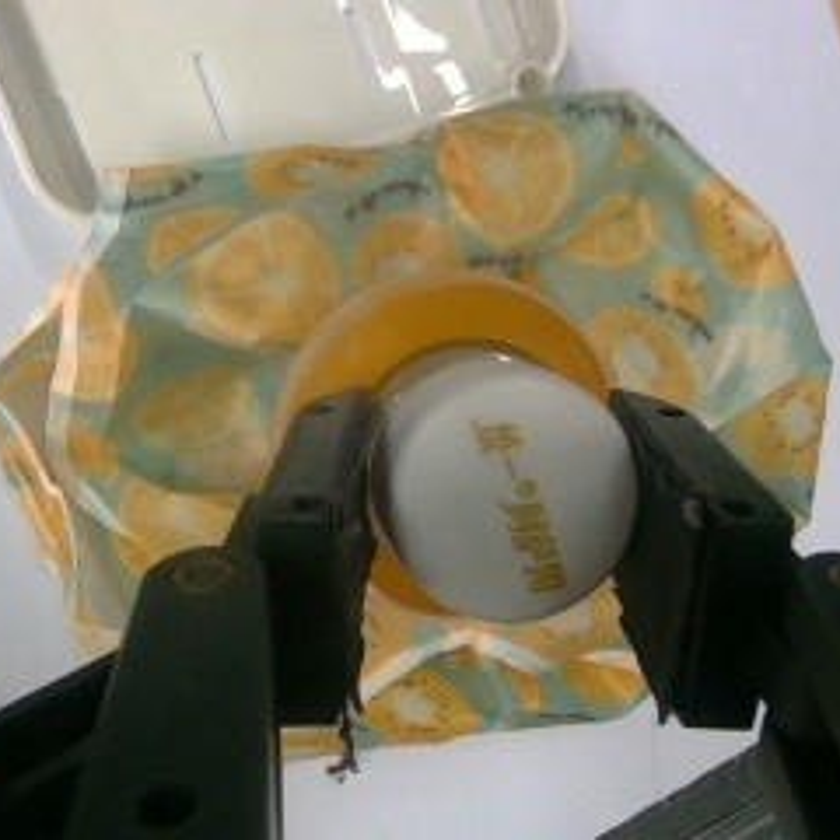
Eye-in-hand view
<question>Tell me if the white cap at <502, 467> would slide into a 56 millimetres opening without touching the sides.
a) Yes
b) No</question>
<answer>a</answer>
